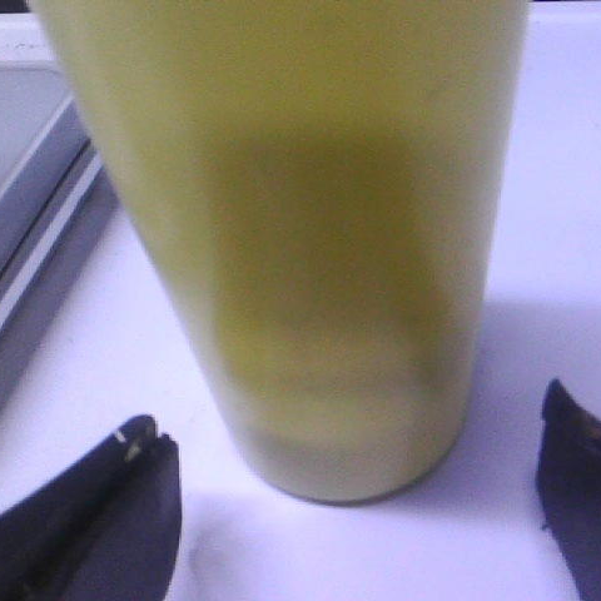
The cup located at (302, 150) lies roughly 6.9 centimetres from the fingertips.
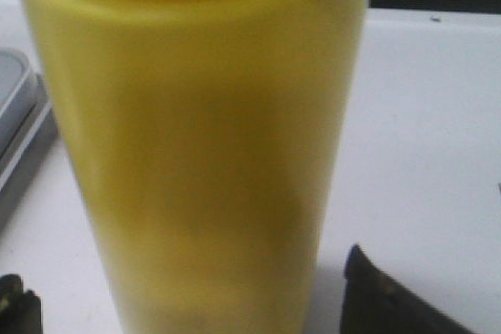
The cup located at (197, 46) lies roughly 6.4 centimetres from the fingertips.
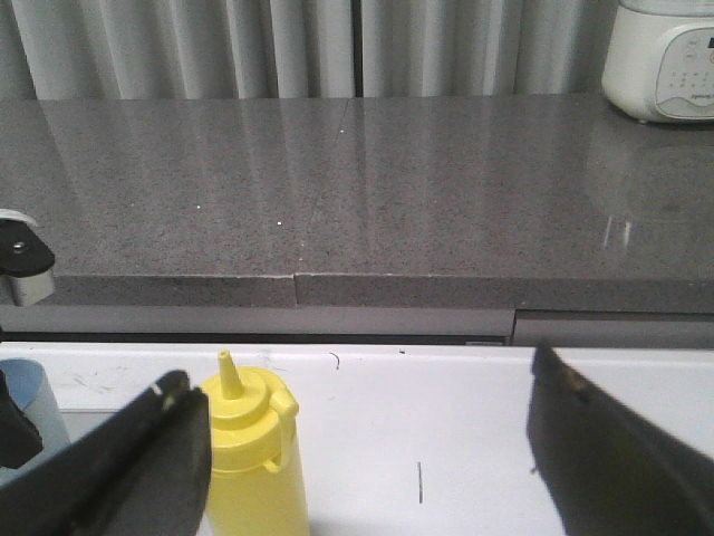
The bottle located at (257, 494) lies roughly 22.5 centimetres from the fingertips.
